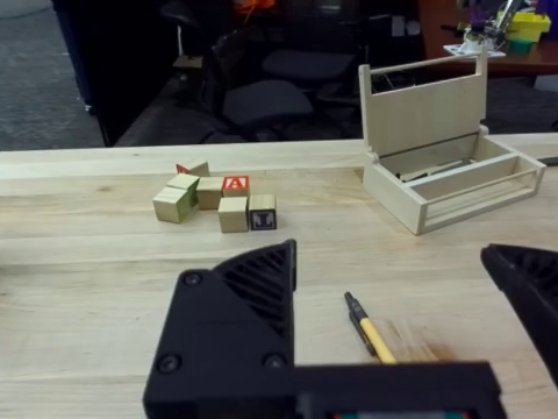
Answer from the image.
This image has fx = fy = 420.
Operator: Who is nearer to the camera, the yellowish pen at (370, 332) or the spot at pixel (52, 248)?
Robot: yellowish pen at (370, 332)
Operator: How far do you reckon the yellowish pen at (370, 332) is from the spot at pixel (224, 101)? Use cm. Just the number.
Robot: 158.0
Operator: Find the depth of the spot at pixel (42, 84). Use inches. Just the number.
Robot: 127.5
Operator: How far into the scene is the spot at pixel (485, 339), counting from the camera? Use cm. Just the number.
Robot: 34.9
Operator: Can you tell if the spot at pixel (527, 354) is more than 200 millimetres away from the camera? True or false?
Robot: True
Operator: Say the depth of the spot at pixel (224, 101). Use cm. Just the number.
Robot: 180.0
